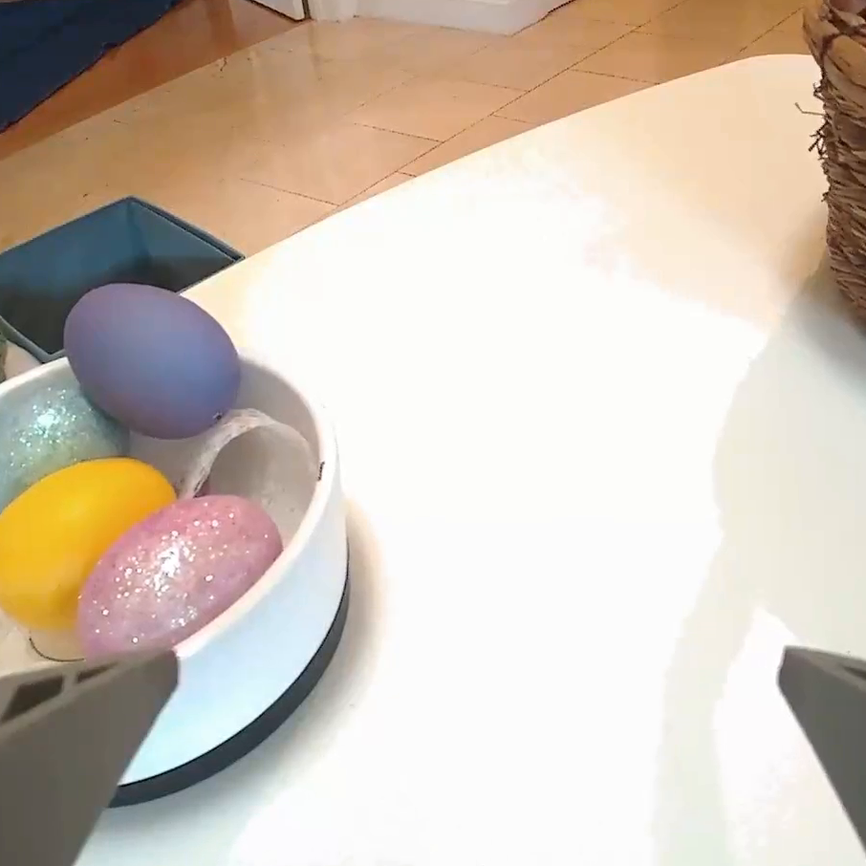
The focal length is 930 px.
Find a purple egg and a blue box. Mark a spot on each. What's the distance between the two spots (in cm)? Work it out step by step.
Purple egg: at (191, 556), depth ≈ 21.9 cm
Blue box: at (132, 240), depth ≈ 159.9 cm
Difference in the image plane ≈ 63.0 cm
Depth difference = 159.9 - 21.9 = 138.0 cm
Total distance = sqrt(difference in the image plane^2 + depth difference^2) = sqrt(63.0^2 + 138.0^2) = 151.7 cm
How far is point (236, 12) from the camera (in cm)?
367.7
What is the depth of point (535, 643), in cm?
25.7
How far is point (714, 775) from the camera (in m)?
0.223
